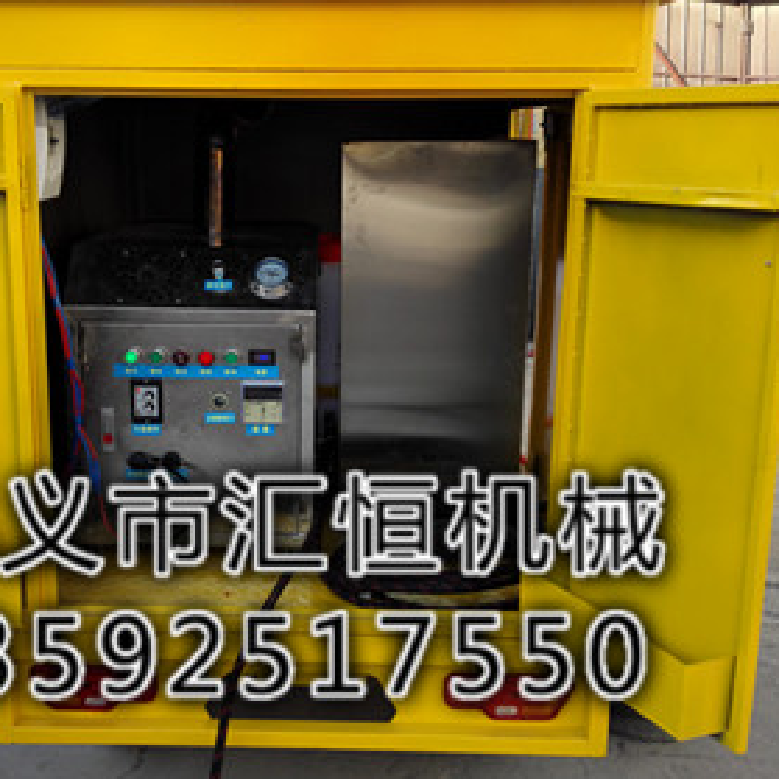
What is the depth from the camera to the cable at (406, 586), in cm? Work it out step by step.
Opposite edges: (323, 576), (518, 597)
Actual size across the view ≈ 35.8 cm
Size in the image = √((518 − 323)² + (597 − 576)²) = 196 px
Focal length ≈ 1130 px
Distance = focal length × actual size / size in the image = 1130 × 35.8 / 196 = 206.4 cm
